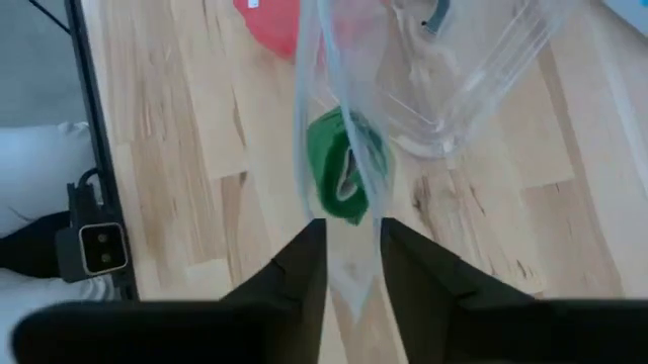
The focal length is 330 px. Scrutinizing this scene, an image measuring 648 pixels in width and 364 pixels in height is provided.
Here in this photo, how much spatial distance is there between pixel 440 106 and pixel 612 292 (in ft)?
0.653

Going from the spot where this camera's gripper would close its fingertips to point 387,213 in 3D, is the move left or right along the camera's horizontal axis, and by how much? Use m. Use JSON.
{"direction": "right", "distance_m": 0.047}

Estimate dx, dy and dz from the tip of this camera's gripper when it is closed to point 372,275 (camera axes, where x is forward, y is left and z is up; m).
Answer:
(0.177, -0.034, -0.064)

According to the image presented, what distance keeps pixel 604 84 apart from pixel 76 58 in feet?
1.647

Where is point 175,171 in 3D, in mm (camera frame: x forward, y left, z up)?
(320, 142, 9)

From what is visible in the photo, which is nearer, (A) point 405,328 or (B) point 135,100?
(A) point 405,328

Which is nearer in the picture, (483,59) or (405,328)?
(405,328)

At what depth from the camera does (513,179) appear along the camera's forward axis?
0.891 ft

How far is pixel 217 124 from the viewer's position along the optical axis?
316mm

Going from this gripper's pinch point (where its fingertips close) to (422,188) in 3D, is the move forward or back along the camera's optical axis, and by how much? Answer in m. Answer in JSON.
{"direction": "forward", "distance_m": 0.174}

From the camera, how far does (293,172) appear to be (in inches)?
11.89

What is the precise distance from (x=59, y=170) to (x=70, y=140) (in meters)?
0.048

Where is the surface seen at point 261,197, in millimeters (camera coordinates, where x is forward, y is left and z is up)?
(305, 55, -16)

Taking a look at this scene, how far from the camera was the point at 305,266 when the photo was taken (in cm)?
7.2

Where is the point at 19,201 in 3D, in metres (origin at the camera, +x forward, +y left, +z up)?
(0.495, 0.458, -0.032)

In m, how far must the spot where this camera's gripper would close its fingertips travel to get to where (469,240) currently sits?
0.203

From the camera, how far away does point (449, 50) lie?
28.5 centimetres

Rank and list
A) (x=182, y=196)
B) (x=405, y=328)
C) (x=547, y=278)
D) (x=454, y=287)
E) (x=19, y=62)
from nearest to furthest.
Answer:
1. (x=454, y=287)
2. (x=405, y=328)
3. (x=547, y=278)
4. (x=182, y=196)
5. (x=19, y=62)

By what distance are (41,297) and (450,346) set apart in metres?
0.651

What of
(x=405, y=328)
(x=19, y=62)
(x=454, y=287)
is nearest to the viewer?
(x=454, y=287)

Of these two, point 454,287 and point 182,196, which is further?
point 182,196

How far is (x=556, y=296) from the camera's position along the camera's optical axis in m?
0.262

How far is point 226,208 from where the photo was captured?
1.018ft

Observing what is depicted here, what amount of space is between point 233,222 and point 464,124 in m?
0.224

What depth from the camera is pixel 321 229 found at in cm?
9.5

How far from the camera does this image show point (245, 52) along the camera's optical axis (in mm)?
315

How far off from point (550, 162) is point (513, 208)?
48 millimetres
